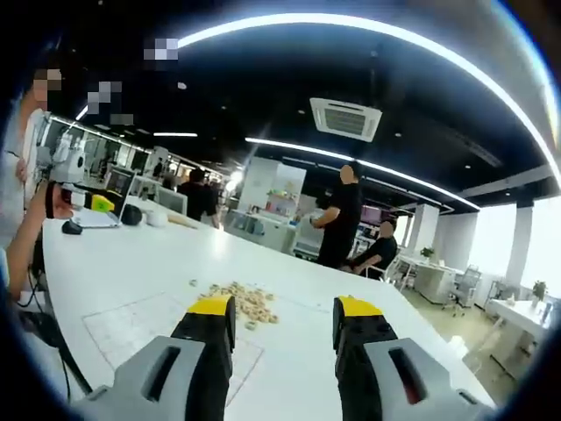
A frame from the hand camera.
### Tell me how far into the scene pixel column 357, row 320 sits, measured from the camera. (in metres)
0.08

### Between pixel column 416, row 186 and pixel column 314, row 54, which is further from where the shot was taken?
pixel column 416, row 186

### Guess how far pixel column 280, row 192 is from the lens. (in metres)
4.32

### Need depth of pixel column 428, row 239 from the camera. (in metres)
4.75

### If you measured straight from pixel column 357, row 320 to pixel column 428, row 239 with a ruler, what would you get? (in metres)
6.74

